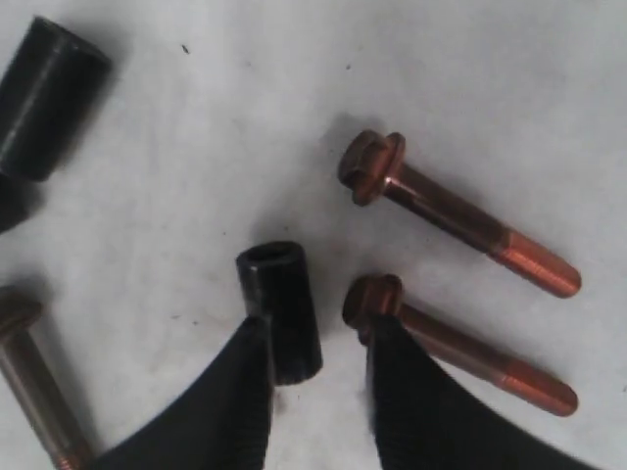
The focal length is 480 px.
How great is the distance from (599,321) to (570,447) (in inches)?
1.62

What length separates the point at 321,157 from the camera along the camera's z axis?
0.127 meters

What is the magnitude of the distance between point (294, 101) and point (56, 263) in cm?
7.4

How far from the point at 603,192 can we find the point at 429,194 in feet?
0.175

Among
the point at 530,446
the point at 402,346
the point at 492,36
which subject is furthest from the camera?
the point at 492,36

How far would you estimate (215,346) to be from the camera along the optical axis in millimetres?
133

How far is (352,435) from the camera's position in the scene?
0.465ft

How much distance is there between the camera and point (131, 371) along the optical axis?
0.434 ft

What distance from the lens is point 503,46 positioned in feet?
0.413

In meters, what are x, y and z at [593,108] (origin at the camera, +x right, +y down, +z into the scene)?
(0.075, -0.028, 0.131)

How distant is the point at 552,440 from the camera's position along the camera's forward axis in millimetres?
149

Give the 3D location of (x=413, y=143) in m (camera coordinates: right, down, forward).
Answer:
(0.026, -0.019, 0.129)

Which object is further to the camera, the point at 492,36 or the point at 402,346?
the point at 492,36

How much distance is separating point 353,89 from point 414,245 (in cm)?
4.5

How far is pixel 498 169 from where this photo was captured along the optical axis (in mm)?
132

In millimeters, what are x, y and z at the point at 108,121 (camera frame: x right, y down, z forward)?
(-51, -23, 120)

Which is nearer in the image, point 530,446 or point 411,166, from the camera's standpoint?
point 530,446

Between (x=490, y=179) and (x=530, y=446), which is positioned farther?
(x=490, y=179)

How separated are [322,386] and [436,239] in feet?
0.173

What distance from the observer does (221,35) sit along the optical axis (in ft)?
0.389

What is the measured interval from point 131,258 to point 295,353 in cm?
4.9

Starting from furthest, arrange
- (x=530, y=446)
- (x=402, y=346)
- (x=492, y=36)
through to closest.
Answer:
(x=492, y=36)
(x=402, y=346)
(x=530, y=446)

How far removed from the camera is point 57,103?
103mm
